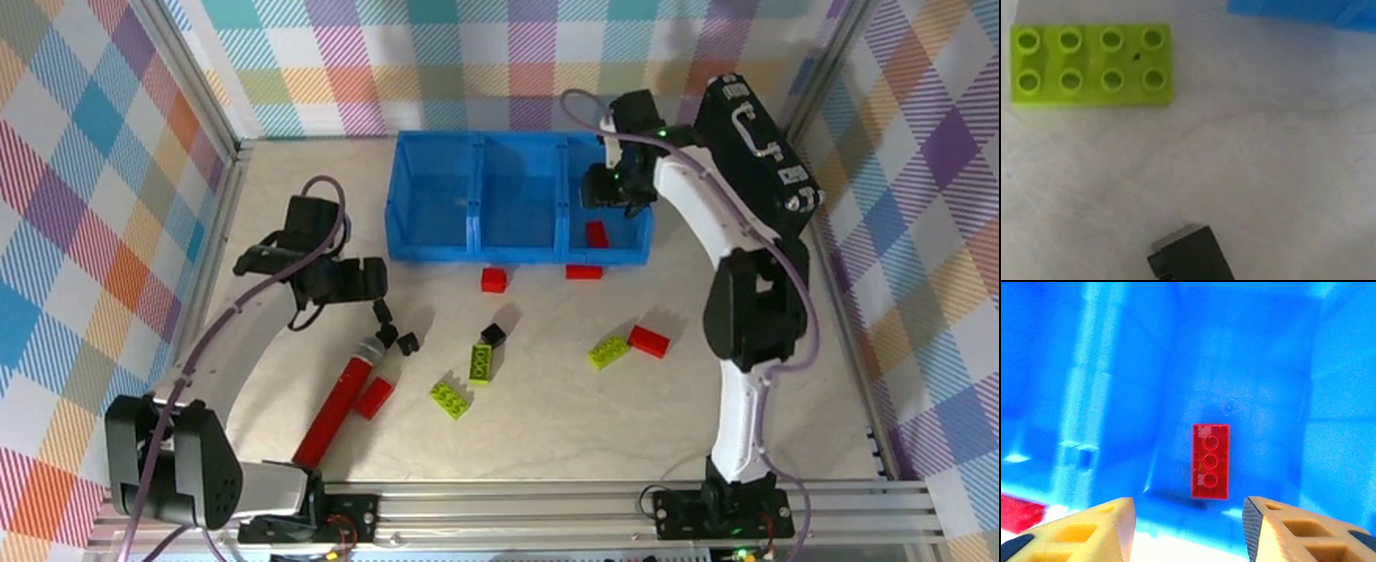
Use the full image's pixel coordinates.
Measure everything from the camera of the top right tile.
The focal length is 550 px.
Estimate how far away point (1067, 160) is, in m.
0.221
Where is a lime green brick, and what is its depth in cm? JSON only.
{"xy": [1092, 64], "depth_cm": 21.4}
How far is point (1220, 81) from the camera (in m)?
0.226
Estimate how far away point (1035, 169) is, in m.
0.220
